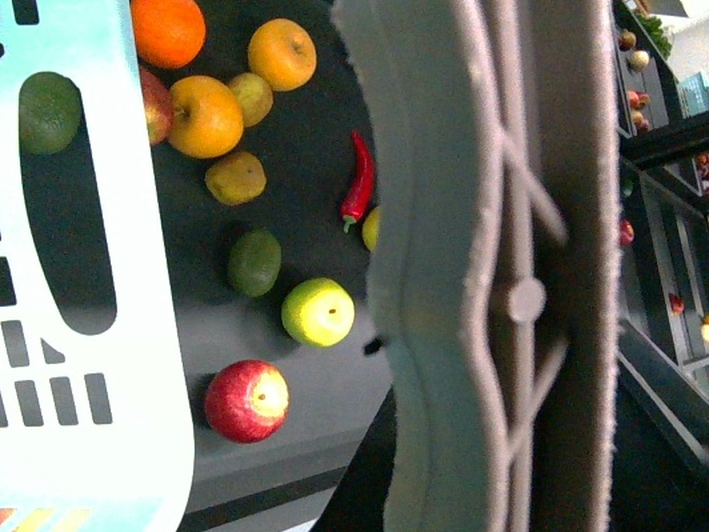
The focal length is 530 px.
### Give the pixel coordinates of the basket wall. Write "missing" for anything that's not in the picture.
135,363

